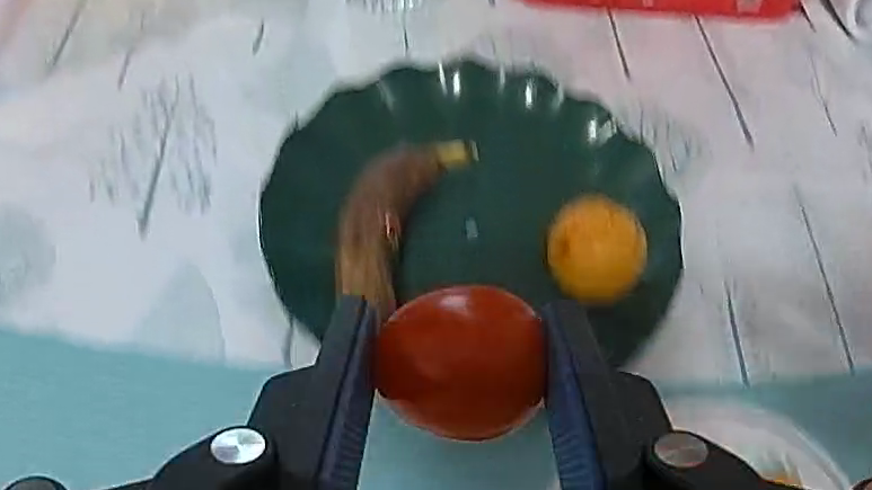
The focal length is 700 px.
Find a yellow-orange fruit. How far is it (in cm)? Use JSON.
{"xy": [596, 249], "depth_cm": 35.3}
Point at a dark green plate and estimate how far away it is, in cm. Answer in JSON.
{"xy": [520, 204], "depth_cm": 42.0}
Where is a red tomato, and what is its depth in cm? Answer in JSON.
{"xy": [460, 362], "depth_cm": 11.2}
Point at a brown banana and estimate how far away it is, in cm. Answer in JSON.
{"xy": [379, 221], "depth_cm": 36.2}
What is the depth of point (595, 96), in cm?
50.0
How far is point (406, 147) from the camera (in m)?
0.441
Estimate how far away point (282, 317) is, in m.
0.363
